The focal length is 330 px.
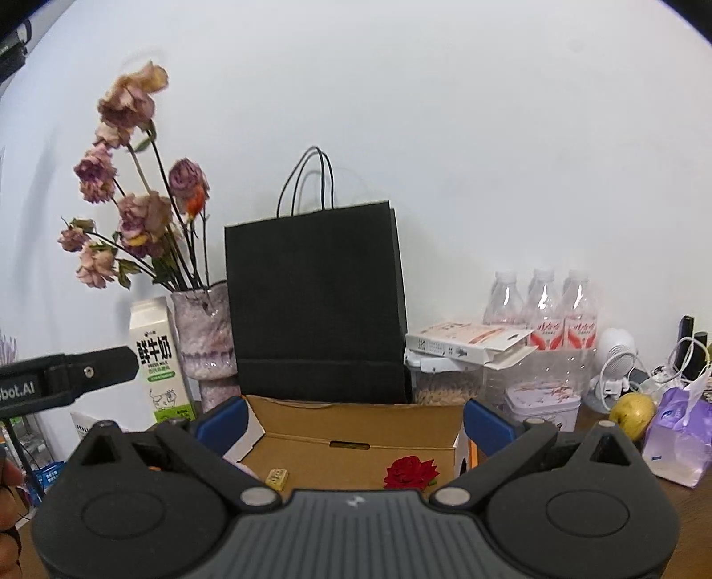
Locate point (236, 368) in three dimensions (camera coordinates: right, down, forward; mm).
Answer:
(-196, 76, 508)

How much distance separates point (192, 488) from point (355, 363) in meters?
0.39

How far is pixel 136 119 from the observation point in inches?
10.28

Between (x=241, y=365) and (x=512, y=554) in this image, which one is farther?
(x=241, y=365)

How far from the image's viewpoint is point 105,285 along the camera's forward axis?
0.42m

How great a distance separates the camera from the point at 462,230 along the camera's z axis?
19.00 inches

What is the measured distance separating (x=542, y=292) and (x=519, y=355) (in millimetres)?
147

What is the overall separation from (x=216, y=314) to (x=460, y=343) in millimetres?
362

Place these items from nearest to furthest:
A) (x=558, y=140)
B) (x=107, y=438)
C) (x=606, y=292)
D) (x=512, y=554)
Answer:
(x=512, y=554) → (x=107, y=438) → (x=558, y=140) → (x=606, y=292)

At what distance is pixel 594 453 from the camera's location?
0.210 ft

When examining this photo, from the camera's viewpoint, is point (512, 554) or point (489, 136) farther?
point (489, 136)

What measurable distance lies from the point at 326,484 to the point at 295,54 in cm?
71.0

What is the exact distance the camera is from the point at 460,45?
1.305 ft

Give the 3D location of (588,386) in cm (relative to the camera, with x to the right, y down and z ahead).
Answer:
(38.1, 10.6, 44.1)

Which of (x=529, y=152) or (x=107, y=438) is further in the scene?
(x=529, y=152)

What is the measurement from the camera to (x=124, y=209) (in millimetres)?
352

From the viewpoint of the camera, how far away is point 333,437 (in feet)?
1.52

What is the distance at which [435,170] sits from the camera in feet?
1.54

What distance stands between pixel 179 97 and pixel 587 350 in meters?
0.93

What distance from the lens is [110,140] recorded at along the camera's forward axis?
13.13 inches

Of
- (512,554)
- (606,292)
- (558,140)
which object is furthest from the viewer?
(606,292)

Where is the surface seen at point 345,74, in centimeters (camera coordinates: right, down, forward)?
(-2.1, -42.7, 45.6)

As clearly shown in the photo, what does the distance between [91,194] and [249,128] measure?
313 mm
